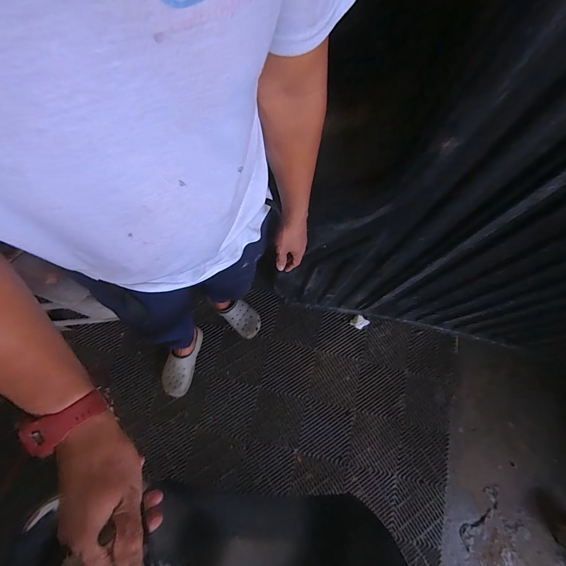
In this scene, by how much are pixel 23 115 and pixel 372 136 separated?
48.9cm

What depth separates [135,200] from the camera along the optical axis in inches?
11.28

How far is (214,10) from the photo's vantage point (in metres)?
0.191

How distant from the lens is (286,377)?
4.339 ft

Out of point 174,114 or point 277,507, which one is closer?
point 174,114

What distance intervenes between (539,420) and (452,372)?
0.357 meters

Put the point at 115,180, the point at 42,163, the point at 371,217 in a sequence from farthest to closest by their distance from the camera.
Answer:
the point at 371,217
the point at 115,180
the point at 42,163

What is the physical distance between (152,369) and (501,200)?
4.030ft

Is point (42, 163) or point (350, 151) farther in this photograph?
point (350, 151)

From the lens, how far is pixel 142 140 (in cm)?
24.0

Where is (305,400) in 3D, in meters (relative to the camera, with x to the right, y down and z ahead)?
(0.092, 0.485, 1.288)

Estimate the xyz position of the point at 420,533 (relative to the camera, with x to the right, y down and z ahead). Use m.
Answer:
(0.507, 0.925, 1.148)

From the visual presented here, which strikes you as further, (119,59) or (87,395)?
(87,395)

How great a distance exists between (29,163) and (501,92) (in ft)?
1.569

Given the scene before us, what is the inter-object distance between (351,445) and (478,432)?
0.565 meters

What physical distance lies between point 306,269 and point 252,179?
0.595 metres

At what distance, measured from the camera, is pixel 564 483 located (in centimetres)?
120.5

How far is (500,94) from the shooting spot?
14.43 inches

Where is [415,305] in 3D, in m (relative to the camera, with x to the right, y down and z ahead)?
(0.511, 0.085, 1.197)

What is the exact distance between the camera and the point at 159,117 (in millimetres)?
232

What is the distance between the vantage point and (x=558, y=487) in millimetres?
1204

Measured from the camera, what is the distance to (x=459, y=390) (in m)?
1.374

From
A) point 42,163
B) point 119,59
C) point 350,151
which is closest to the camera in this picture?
point 119,59
